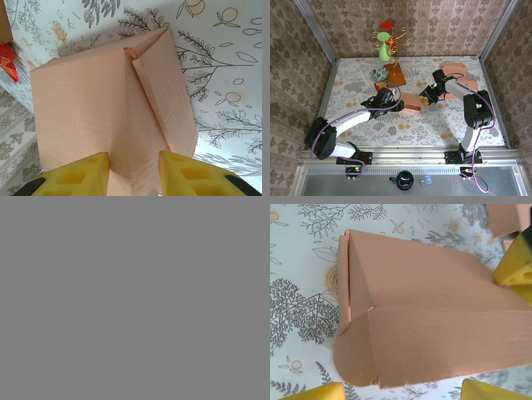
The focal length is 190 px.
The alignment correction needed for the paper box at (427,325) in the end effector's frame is 13 millimetres right and 25 millimetres up.
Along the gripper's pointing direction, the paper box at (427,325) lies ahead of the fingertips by 22 millimetres.
